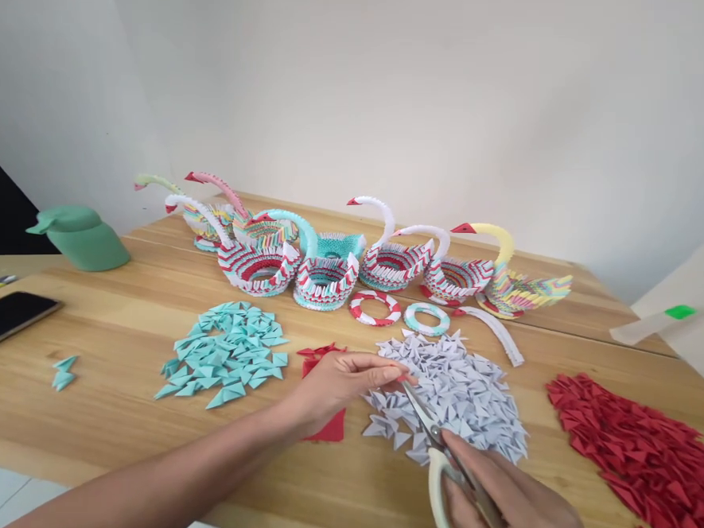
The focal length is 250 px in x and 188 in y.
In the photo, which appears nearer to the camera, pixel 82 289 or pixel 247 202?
pixel 82 289

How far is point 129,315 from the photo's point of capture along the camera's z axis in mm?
386

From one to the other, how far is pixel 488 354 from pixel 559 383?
0.111 meters

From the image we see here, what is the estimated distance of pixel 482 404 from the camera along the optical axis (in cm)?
35.2

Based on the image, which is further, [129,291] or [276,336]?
[129,291]

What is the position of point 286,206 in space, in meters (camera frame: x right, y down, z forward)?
(-0.177, -0.206, 0.671)

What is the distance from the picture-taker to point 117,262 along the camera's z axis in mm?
466

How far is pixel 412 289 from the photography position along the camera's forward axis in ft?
1.842

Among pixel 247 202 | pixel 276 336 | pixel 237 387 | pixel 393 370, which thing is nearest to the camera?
pixel 393 370

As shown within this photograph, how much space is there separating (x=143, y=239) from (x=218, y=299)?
0.289 m

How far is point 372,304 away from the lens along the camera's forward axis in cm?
48.7

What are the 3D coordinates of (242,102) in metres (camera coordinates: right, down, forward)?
(-0.247, -0.482, 0.546)

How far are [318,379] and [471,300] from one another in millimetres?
409

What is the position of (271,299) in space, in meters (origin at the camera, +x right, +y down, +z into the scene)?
(-0.146, 0.085, 0.456)

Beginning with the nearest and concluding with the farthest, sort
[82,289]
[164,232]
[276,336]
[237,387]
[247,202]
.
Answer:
[237,387], [276,336], [82,289], [164,232], [247,202]

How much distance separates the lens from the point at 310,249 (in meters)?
0.398

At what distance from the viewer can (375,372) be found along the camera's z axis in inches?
10.35

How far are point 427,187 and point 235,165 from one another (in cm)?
49.8

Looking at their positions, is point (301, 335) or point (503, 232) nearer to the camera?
point (301, 335)

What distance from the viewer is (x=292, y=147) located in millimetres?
592

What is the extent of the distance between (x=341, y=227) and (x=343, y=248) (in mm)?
212

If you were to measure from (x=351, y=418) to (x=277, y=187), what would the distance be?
0.644m

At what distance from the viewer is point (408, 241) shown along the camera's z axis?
0.720m
